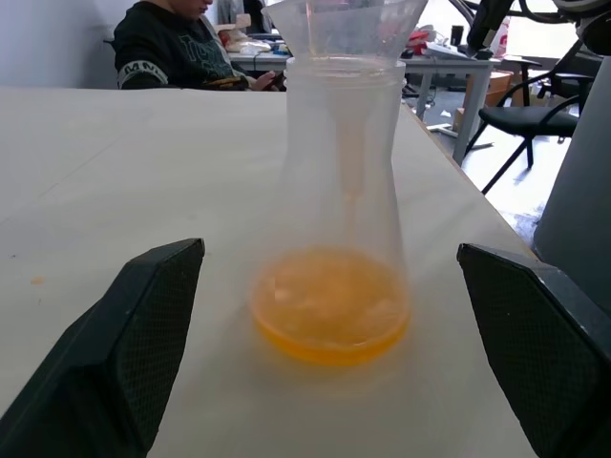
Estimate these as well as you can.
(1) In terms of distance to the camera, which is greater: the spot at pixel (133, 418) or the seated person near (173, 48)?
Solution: seated person near (173, 48)
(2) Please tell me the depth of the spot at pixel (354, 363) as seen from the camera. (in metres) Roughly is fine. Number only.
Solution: 0.17
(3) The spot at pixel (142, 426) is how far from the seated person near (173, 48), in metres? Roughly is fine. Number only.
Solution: 1.06
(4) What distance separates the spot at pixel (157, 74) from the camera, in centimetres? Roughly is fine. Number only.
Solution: 89
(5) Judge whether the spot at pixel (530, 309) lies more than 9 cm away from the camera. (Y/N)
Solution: N
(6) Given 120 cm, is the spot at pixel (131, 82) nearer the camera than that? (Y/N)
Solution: Y
